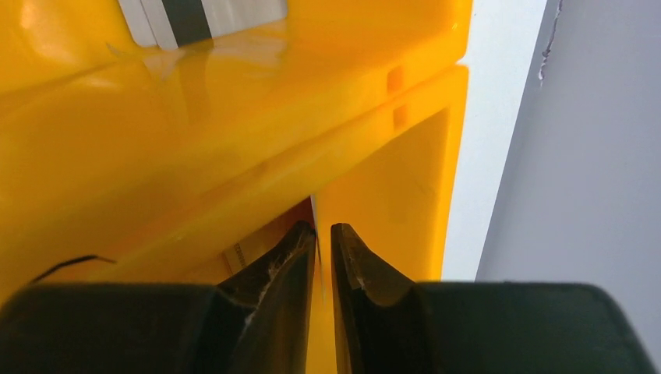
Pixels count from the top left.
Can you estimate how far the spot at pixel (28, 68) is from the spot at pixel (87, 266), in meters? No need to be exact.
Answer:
~0.07 meters
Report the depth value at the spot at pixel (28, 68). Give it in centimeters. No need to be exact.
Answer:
~9 centimeters
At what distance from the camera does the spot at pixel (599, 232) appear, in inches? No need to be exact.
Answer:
~15 inches
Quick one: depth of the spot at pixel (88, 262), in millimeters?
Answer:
~63 millimeters
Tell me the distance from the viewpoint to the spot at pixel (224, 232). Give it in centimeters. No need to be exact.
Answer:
~7 centimeters
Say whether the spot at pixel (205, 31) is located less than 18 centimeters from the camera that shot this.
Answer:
Yes
